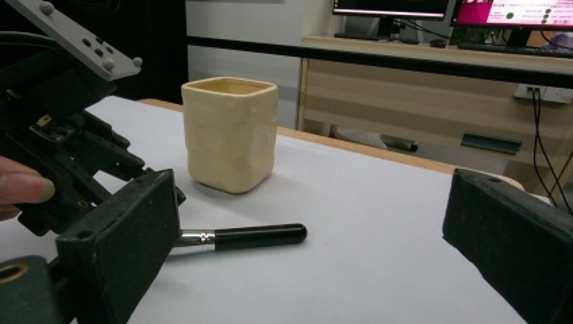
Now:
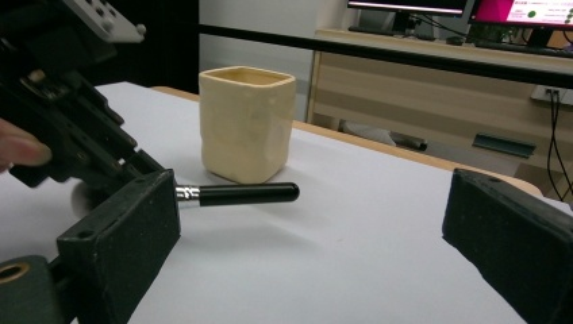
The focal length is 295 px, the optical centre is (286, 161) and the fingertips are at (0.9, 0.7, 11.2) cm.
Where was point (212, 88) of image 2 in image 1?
[195, 99]
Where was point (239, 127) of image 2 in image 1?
[223, 136]
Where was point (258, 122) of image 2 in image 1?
[242, 130]
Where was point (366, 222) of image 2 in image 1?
[356, 225]
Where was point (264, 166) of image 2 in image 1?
[249, 174]
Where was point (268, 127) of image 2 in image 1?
[251, 135]
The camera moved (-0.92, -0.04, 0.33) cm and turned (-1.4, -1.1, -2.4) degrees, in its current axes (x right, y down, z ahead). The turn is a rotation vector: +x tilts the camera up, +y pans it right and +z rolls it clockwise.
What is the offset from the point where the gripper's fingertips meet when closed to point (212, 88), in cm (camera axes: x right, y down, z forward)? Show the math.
Match in image 1: (195, 99)
Lens distortion: small
Without the rotation = (195, 99) rotated by (1.4, 1.1, 2.4) degrees = (203, 88)
Disparity in x = 203 - 212 = -9 px, too small to triangulate
Depth ≈ 27.9 cm
Right of the camera = (x - centre x) × depth / focal length = (212 - 286) × 27.9 / 295 = -7.0 cm
Down from the camera = (y - centre y) × depth / focal length = (88 - 161) × 27.9 / 295 = -6.9 cm
Offset = (right, down, depth) - fingertips = (-7.0, -6.9, 27.9) - (0.9, 0.7, 11.2) = (-7.9, -7.6, 16.7) cm
Between the fingers? no
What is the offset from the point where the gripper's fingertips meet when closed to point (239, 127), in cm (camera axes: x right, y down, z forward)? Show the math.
Match in image 1: (223, 136)
Lens distortion: small
Without the rotation = (223, 136) rotated by (1.4, 1.1, 2.4) degrees = (230, 126)
Disparity in x = 230 - 239 = -9 px, too small to triangulate
Depth ≈ 28.1 cm
Right of the camera = (x - centre x) × depth / focal length = (239 - 286) × 28.1 / 295 = -4.5 cm
Down from the camera = (y - centre y) × depth / focal length = (127 - 161) × 28.1 / 295 = -3.2 cm
Offset = (right, down, depth) - fingertips = (-4.5, -3.2, 28.1) - (0.9, 0.7, 11.2) = (-5.4, -3.9, 16.9) cm
Between the fingers? no
